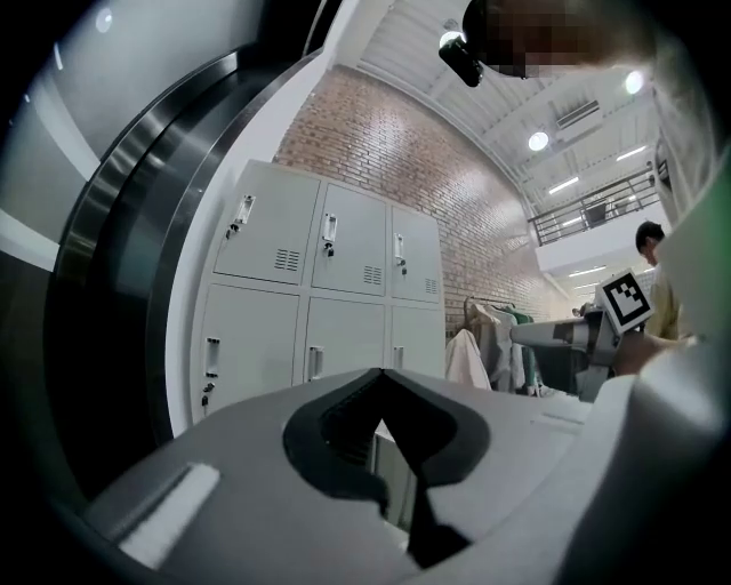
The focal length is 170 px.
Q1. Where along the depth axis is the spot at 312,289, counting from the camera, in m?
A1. 0.47 m

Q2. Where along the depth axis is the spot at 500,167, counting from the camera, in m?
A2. 2.54 m

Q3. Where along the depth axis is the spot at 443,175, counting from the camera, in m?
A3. 1.62 m

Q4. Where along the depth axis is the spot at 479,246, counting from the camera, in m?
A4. 1.62 m

